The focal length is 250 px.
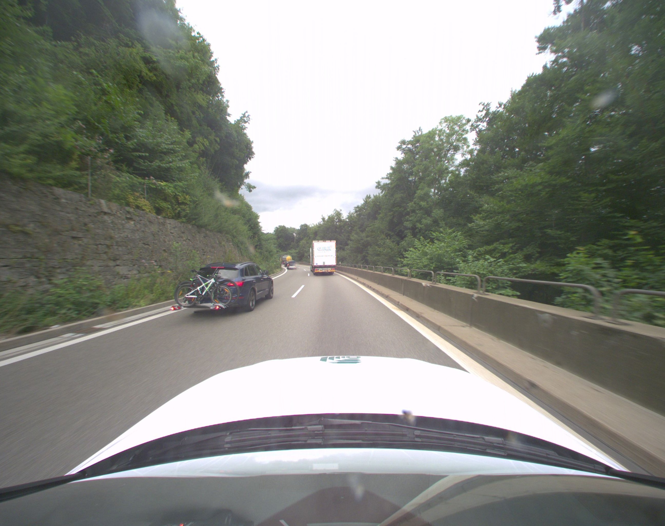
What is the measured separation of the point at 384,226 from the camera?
3957 centimetres

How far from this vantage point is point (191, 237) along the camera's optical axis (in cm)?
1431

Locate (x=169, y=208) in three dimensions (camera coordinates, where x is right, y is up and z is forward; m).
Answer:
(-8.80, 2.73, 13.05)

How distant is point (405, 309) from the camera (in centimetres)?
773

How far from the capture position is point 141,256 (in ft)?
32.9

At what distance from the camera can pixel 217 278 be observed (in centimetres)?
612

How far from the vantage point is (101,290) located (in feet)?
24.3

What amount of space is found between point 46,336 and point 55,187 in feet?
15.7

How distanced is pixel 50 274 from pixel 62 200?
240cm

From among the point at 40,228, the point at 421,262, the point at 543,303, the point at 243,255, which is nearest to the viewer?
the point at 543,303

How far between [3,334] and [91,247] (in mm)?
3639

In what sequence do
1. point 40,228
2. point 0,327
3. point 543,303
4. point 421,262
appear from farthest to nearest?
point 421,262 > point 40,228 > point 0,327 > point 543,303

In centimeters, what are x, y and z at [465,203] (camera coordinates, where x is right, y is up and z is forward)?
(1550, 688, 2999)

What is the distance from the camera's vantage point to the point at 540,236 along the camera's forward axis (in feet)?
52.4

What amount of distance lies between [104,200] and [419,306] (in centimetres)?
1219

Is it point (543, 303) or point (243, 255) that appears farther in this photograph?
point (243, 255)

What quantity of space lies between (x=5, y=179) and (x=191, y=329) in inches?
242

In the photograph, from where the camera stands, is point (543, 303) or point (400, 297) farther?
point (400, 297)

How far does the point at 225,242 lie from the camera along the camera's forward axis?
19.6 m

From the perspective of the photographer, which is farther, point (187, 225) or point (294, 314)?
point (187, 225)

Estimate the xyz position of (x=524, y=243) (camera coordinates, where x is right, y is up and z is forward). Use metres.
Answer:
(13.24, 1.28, 17.61)

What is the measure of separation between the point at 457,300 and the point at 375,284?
8895 millimetres

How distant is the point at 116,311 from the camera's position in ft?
24.3
